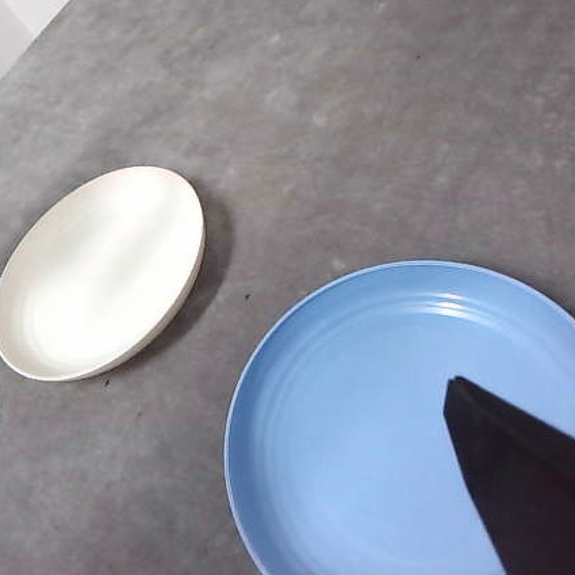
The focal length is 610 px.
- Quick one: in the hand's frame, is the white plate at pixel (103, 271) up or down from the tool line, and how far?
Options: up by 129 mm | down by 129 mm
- down by 129 mm
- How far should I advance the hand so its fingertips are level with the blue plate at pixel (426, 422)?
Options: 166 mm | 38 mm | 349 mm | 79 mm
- 166 mm
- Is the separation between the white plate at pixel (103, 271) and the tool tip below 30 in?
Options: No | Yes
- Yes
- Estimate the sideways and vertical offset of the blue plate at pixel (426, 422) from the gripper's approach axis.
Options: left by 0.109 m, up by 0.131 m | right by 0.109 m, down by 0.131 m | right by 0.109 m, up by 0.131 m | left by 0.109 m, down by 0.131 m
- right by 0.109 m, down by 0.131 m
